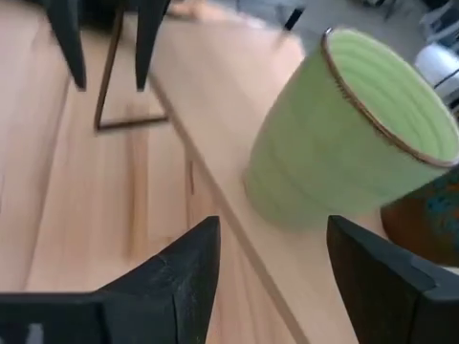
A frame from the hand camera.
Which side of the green mug do I nudge, right or left, so it ends up closer to the middle of the image?
Answer:
right
Suppose a robot drags the green mug a little to the left. Relative to the image, is that away from the centre or toward the centre?
Answer:
toward the centre
